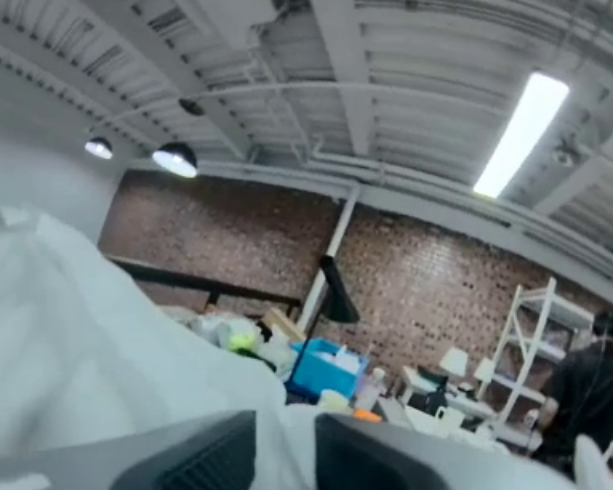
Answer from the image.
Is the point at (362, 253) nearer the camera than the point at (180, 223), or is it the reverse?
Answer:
The point at (362, 253).
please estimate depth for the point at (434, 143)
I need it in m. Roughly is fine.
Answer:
2.3 metres.
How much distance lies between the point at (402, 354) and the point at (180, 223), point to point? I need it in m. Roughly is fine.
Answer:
4.0 metres.
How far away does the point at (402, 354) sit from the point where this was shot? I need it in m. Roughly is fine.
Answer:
2.4 metres.
